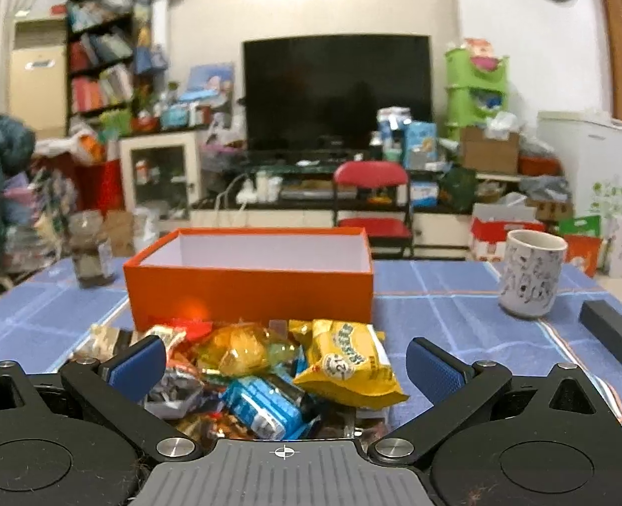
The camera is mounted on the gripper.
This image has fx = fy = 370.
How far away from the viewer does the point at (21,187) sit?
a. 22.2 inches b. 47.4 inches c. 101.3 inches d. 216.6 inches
b
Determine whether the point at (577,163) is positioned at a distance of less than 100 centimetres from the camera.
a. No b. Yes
a
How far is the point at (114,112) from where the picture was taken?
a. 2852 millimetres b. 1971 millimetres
b
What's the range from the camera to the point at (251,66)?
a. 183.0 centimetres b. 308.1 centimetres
a
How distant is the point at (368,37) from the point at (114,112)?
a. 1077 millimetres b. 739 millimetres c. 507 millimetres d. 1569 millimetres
d
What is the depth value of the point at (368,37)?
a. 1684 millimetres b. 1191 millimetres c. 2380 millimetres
a
